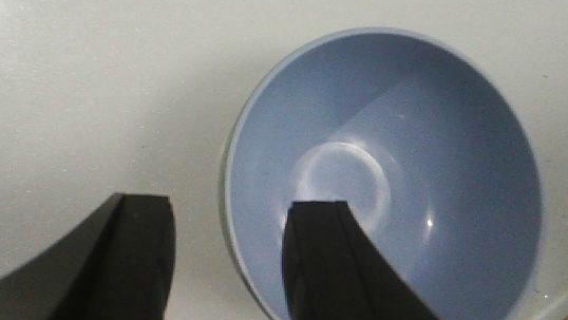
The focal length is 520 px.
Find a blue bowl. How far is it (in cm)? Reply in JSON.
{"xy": [376, 119], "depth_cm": 25.3}
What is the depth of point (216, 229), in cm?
26.3
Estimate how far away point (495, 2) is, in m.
0.294
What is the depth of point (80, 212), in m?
0.259
